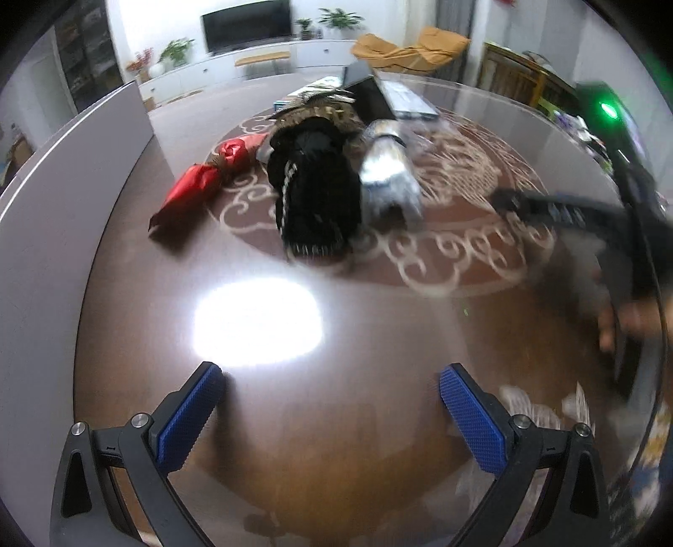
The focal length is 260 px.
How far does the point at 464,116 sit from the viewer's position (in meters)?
0.288

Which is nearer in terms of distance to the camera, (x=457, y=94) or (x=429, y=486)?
(x=429, y=486)

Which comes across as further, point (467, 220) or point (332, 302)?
point (467, 220)

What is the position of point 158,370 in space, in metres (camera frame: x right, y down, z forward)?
(-0.098, 0.046, 0.119)

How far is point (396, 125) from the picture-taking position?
193mm

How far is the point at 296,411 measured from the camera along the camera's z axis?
0.112m

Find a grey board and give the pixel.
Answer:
[51,219]

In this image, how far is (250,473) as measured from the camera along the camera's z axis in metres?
0.097

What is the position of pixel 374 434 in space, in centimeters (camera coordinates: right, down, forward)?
(2.1, 6.7, 10.6)

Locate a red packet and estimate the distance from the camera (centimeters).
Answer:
[197, 187], 16.7 centimeters

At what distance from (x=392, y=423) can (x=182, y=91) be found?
3100 mm

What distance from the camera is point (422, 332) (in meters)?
0.131

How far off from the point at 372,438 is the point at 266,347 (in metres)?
0.069

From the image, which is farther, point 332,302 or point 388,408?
point 332,302

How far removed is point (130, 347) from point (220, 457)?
8.9cm

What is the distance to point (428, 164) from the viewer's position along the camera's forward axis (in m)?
0.206

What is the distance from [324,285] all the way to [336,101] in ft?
0.522

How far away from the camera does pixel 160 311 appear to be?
0.450 ft

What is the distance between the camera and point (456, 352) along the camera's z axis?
12.5 centimetres
